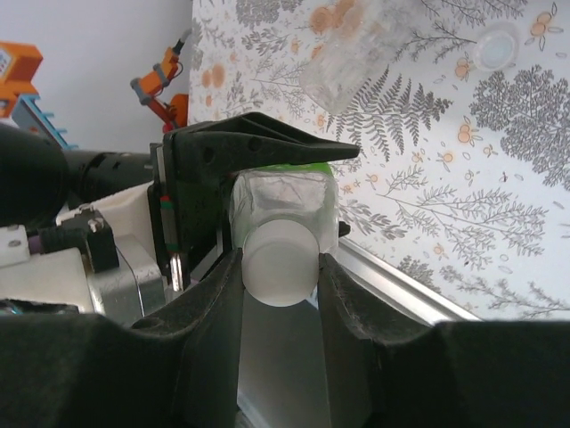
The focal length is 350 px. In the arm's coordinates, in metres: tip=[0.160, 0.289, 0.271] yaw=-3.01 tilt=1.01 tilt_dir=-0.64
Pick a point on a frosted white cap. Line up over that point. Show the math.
Frosted white cap: pixel (280, 263)
Where the gripper would land: (282, 257)
Gap right in the picture ≈ 0.008 m
Gap up in the picture ≈ 0.002 m
Picture right, in the arm's axes = (cos(yaw), sin(yaw)) = (cos(-3.01), sin(-3.01)) = (-0.991, -0.131)
Picture up, in the arm's axes = (-sin(yaw), cos(yaw)) = (0.131, -0.991)
Move = gap right · picture right + gap up · picture up = 0.008 · (-0.991, -0.131) + 0.002 · (0.131, -0.991) = (-0.008, -0.003) m
New position = tip + move = (0.160, 0.289) + (-0.008, -0.003) = (0.152, 0.286) m
Distance to move = √((-0.008)² + (-0.003)²) = 0.009 m
Lined up before the move (within 0.02 m)? 0.009 < 0.02, so yes
